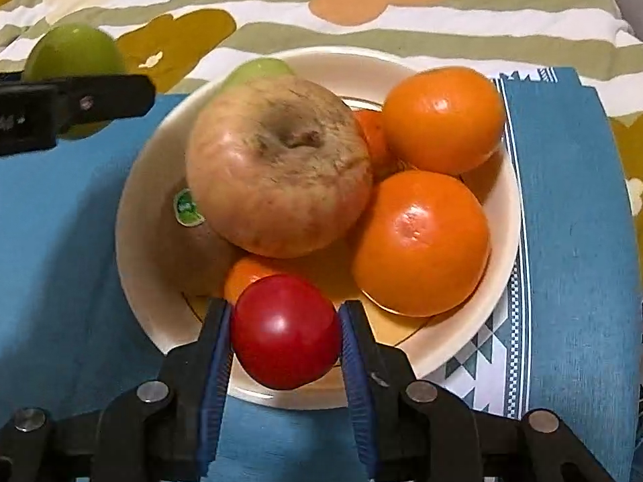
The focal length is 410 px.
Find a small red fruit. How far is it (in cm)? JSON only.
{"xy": [283, 326], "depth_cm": 10.3}
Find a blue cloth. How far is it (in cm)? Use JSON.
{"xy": [22, 316], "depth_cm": 23.1}
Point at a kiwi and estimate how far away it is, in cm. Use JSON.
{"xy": [194, 259], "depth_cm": 18.2}
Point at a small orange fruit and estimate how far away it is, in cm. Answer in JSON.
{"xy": [443, 120], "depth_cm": 15.6}
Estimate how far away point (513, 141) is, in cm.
21.4
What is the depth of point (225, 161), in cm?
13.8
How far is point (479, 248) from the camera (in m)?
0.148
